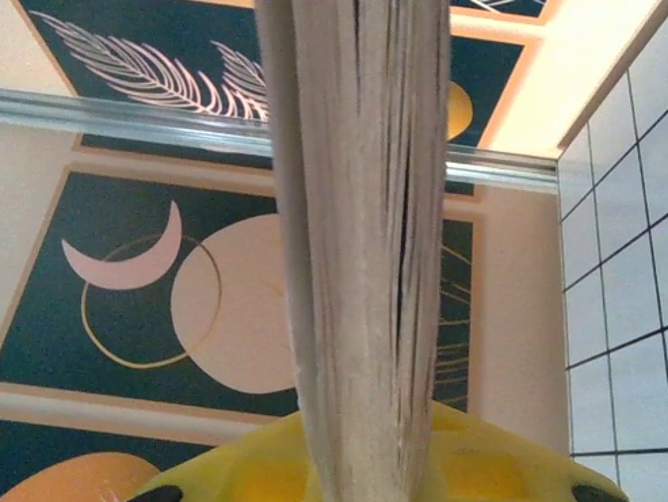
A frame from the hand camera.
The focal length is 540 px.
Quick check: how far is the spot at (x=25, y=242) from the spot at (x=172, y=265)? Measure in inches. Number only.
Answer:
8.3
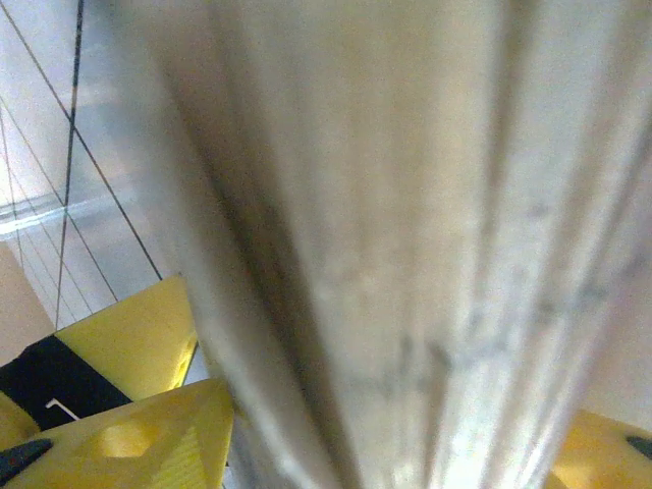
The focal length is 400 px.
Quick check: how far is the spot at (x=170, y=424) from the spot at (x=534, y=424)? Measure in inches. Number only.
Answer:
2.5
